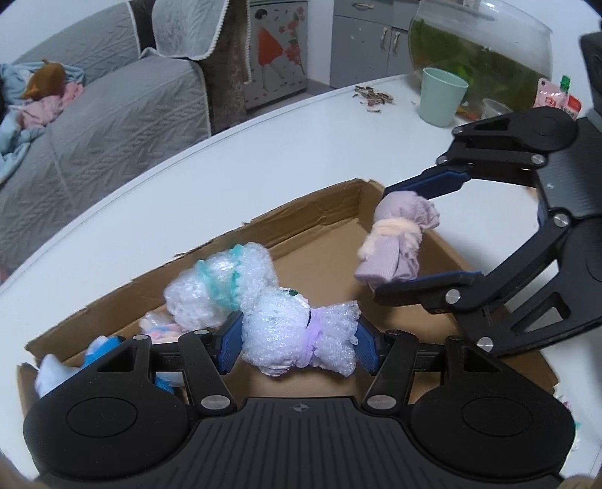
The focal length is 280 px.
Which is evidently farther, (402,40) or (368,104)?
(402,40)

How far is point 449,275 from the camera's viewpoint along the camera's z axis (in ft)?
0.380

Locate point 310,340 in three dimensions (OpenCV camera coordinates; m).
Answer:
(0.004, 0.042, 0.137)

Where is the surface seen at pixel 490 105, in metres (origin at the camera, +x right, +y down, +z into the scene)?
(0.304, -0.242, 0.329)

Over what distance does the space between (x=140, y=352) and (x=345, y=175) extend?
0.268 m

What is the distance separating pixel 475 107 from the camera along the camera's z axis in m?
0.373

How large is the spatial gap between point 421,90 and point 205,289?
416mm

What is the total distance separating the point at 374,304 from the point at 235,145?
25.3cm

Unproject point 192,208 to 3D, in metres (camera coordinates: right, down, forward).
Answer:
(-0.108, -0.048, 0.266)

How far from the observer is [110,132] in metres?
0.655

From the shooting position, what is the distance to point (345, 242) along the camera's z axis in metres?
0.233

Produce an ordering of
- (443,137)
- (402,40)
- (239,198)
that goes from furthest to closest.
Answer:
(402,40), (443,137), (239,198)

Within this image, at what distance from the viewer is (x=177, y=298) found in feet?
0.541

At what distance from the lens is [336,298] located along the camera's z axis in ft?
0.674

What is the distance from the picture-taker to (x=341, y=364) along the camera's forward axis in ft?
0.431

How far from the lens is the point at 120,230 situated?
249 mm

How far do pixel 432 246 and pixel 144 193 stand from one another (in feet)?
0.963

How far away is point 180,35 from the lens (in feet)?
2.197

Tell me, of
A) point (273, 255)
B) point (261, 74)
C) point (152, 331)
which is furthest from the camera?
point (261, 74)

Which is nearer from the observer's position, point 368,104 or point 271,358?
point 271,358

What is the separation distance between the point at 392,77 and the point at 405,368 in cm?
61.9

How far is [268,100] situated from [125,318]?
1356 mm
